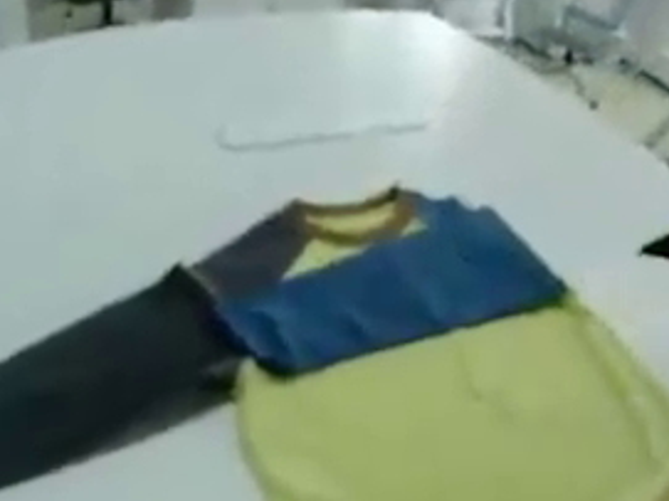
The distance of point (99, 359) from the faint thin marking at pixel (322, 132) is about 42.9 cm.
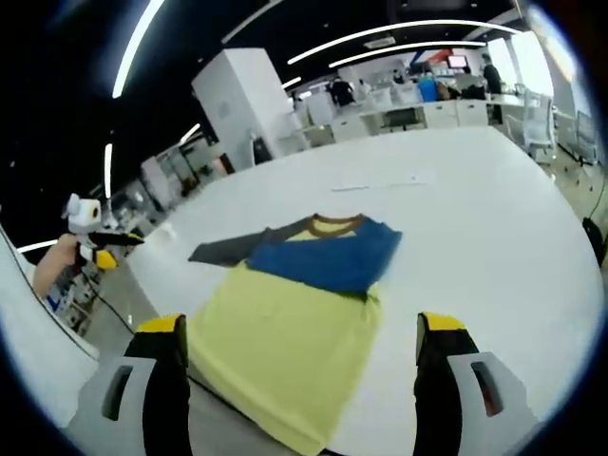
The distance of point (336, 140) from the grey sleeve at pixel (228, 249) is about 228.3 cm.
